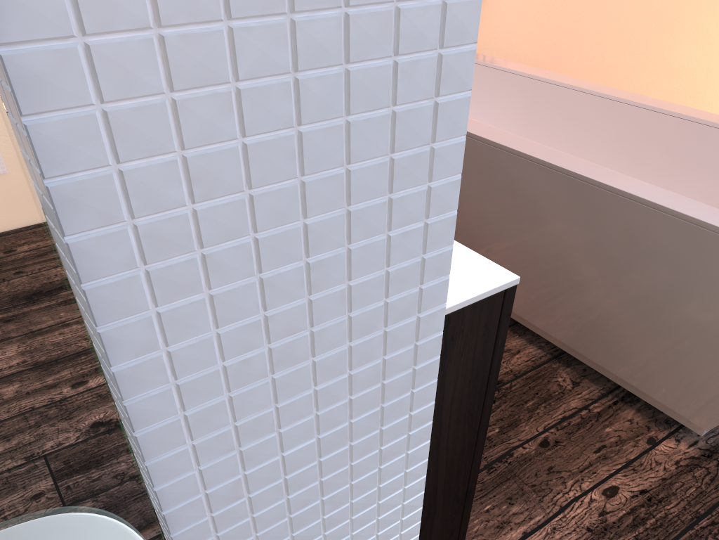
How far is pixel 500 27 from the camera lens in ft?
14.7

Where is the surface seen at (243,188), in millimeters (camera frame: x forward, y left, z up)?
(213, 40, 37)

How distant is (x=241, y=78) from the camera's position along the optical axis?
0.63 ft

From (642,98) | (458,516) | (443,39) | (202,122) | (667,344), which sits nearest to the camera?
(202,122)

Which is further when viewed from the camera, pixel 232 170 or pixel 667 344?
pixel 667 344

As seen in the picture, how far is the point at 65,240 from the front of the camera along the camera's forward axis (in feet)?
0.62

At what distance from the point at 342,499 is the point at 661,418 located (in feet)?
5.66

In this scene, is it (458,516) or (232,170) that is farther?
(458,516)

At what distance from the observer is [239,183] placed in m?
0.21

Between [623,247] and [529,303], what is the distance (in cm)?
45

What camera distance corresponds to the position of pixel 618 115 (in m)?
2.26

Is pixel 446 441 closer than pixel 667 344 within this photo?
Yes

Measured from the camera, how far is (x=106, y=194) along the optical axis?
186 mm

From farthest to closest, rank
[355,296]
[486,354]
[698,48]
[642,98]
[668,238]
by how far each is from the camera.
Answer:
1. [698,48]
2. [642,98]
3. [668,238]
4. [486,354]
5. [355,296]

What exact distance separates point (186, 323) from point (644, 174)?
2332 mm

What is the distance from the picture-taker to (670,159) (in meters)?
2.15

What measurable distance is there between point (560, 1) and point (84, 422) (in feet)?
14.8

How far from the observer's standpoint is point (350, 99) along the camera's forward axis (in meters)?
0.22

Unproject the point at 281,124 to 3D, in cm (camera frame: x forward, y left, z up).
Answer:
(21, 3, 6)

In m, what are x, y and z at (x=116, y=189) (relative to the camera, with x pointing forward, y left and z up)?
(0.19, 0.07, 0.03)

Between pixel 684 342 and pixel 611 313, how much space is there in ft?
0.69

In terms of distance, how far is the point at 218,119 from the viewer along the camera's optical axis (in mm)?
195

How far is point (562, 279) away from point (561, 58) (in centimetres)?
288
